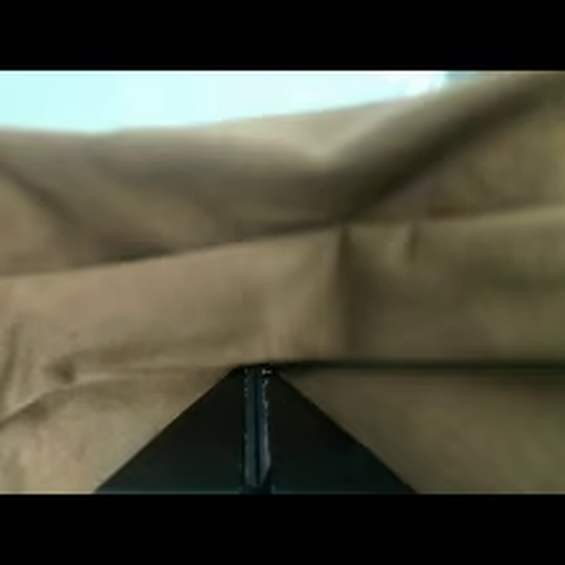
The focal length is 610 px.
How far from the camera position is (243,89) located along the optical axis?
220 millimetres

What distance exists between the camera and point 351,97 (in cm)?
25.4

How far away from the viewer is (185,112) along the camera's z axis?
0.677 feet

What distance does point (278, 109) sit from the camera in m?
0.23

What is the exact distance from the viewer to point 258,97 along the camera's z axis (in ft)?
0.74

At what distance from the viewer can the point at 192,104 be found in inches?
8.17
